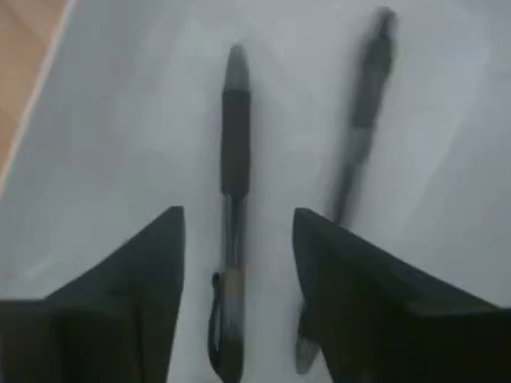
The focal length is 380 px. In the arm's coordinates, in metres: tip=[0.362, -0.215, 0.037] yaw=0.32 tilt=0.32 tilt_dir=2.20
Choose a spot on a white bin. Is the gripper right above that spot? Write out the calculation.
White bin: pixel (482, 139)
Spot straight below the gripper: (239, 215)
Gap right in the image: about 0.088 m
Gap up in the image: about 0.030 m
Image right, in the arm's axes = (cos(yaw), sin(yaw)) = (cos(0.32), sin(0.32)) = (0.949, 0.315)
Image up, in the arm's axes = (-sin(yaw), cos(yaw)) = (-0.315, 0.949)
Move = gap right * image right + gap up * image up = 0.088 * (0.949, 0.315) + 0.030 * (-0.315, 0.949) = (0.074, 0.056) m
Goal = tip + move = (0.362, -0.215) + (0.074, 0.056) = (0.436, -0.159) m
Length of the move = sqrt(0.074^2 + 0.056^2) = 0.093 m
Lined up (within 0.02 m)? 0.093 >= 0.02, so no
